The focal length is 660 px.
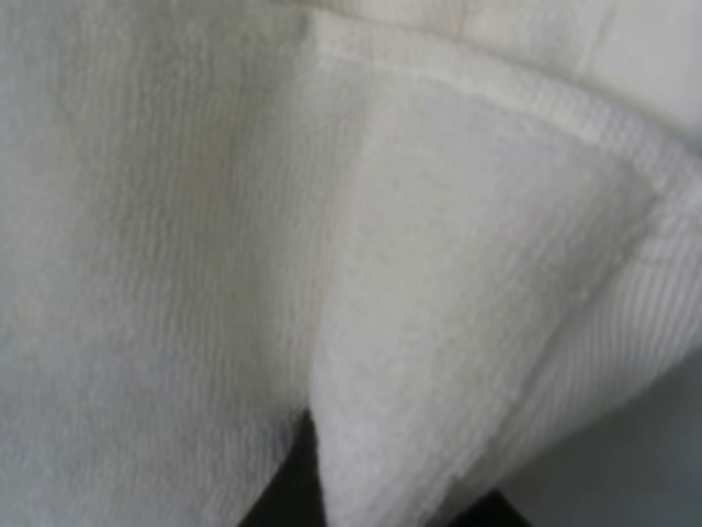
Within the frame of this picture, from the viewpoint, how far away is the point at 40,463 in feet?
0.35

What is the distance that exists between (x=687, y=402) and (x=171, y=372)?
0.261 feet

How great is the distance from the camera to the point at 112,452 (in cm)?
10.7

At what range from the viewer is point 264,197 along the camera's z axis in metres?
0.11

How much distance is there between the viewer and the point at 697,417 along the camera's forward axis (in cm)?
10.1

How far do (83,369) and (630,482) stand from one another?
0.09 m

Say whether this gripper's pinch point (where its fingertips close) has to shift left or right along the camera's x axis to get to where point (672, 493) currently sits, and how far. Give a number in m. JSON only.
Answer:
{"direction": "right", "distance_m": 0.042}

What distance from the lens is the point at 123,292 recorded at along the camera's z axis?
104 mm

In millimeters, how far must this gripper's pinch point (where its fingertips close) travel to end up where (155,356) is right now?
42

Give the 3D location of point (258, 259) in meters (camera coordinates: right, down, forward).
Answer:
(-0.014, -0.001, 0.106)

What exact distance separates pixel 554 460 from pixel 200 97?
81 millimetres

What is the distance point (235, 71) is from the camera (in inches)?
4.10

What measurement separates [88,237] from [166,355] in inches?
0.86

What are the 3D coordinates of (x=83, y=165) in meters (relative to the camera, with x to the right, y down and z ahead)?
(-0.041, -0.016, 0.103)

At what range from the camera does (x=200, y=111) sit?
104mm

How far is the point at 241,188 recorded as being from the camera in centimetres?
10.6

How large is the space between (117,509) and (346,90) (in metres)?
0.08

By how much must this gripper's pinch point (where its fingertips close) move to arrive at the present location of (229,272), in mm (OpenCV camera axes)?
(-24, -30, -14)

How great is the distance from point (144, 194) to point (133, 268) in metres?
0.01

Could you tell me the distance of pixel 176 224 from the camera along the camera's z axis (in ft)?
0.34

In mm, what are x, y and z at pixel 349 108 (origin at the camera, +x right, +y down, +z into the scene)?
(0, -25, 103)
